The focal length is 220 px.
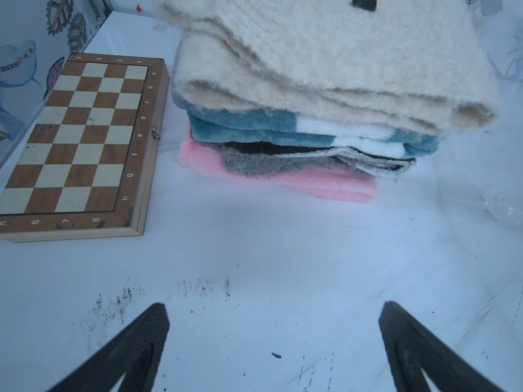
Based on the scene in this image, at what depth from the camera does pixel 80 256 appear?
239mm

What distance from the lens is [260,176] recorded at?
252mm

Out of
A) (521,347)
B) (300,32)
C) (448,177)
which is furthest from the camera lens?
(448,177)

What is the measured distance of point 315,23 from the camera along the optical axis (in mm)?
133

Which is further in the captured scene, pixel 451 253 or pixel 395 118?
pixel 451 253

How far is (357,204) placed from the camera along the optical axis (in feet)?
0.914

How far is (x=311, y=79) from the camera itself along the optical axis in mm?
128

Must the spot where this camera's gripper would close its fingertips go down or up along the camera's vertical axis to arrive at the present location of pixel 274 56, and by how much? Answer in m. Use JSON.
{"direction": "up", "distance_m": 0.124}

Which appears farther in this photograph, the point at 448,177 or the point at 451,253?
the point at 448,177

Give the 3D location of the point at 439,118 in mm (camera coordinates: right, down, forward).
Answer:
(123, -50, 143)

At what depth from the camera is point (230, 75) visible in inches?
5.35

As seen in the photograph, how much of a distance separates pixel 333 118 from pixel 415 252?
20.8 centimetres

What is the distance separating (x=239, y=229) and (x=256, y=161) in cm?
7.6

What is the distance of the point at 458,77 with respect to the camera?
0.131 metres

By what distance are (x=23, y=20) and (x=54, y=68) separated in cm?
6.5

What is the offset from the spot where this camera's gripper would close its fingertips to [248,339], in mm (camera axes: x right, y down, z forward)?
(-18, 80, 119)

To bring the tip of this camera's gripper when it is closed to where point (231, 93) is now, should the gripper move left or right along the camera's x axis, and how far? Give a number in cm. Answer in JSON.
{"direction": "left", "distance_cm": 2.6}

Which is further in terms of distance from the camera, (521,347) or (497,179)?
(497,179)

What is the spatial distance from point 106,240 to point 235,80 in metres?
0.215

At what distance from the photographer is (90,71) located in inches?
11.99

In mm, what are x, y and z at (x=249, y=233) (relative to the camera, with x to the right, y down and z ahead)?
(-12, 40, 257)

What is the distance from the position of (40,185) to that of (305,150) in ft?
0.862

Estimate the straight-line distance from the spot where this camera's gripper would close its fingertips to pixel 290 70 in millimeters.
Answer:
123

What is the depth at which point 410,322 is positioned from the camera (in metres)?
0.076

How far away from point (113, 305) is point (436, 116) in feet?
1.020

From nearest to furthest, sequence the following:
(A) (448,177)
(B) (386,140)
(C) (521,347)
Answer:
(B) (386,140) < (C) (521,347) < (A) (448,177)

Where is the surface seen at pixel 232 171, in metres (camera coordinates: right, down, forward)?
(-0.032, -0.026, 0.254)
